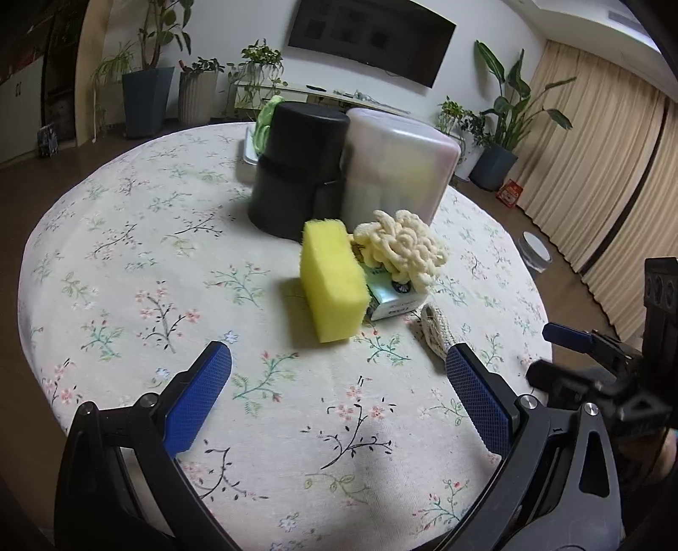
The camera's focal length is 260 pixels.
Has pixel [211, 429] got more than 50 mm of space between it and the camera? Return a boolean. true
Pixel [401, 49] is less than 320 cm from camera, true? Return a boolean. true
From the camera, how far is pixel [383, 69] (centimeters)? Pixel [383, 69] sits about 171.0 cm away.
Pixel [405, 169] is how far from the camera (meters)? Estimated at 0.210 m.
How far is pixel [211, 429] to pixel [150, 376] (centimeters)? Best guess: 4.9 cm.
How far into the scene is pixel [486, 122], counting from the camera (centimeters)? The camera is 207.4 cm from pixel [486, 122].
